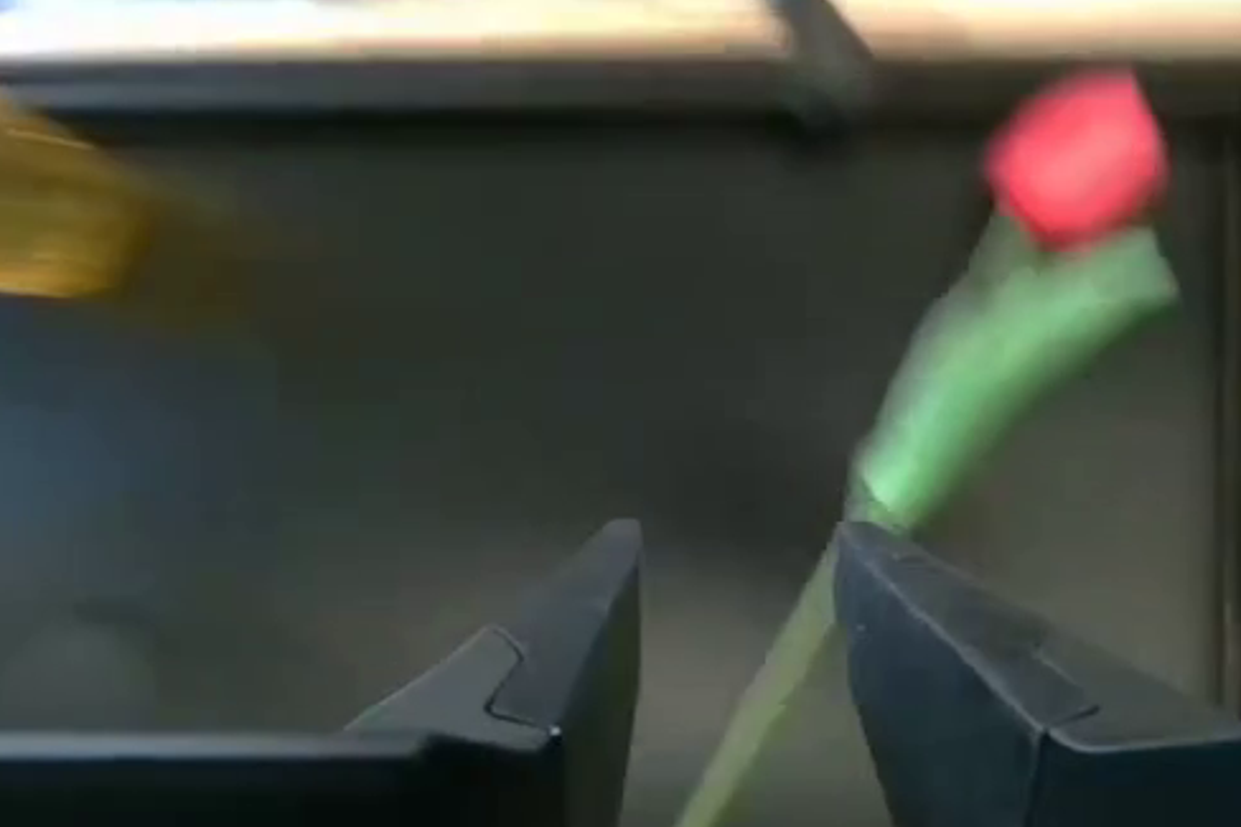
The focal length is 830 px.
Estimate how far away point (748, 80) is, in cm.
27.0
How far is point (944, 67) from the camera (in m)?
0.252
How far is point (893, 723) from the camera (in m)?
0.086
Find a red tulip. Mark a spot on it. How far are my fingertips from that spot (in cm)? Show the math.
Where the fingertips would meet: at (759, 564), depth ≈ 10.9 cm
Red tulip: at (1074, 156), depth ≈ 23.5 cm
Forward = object depth − fingertip depth = 23.5 − 10.9 = 12.6 cm
Right of the fingertips ≈ 10.3 cm
Down from the fingertips ≈ -9.5 cm
Distance = √(forward² + right² + down²) = √(12.6² + 10.3² + (-9.5)²) = 18.8 cm
